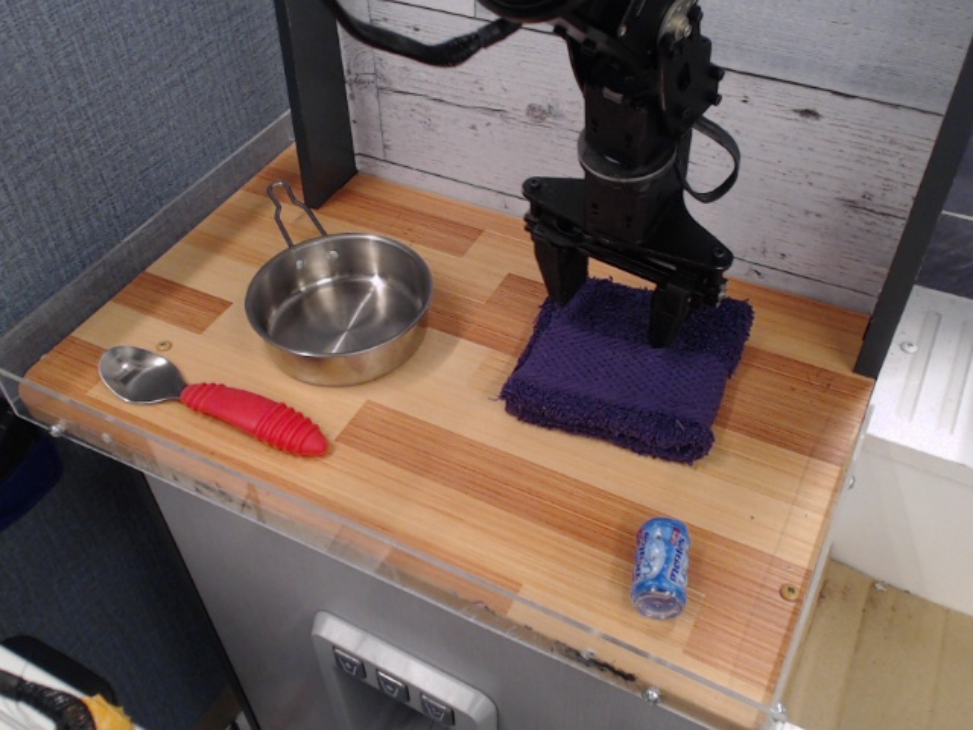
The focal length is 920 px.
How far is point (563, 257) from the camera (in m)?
0.440
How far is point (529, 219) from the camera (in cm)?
44.4
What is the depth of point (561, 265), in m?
0.443
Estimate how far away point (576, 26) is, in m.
0.281
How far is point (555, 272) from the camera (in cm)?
44.8
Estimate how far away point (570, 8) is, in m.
0.256
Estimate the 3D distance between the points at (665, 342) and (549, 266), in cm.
6.6
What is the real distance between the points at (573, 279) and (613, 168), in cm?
10.4
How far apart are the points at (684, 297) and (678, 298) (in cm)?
0.3
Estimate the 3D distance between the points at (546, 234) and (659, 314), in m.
0.064
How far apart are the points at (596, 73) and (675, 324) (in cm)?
12.8
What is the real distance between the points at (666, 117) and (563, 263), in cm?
11.6
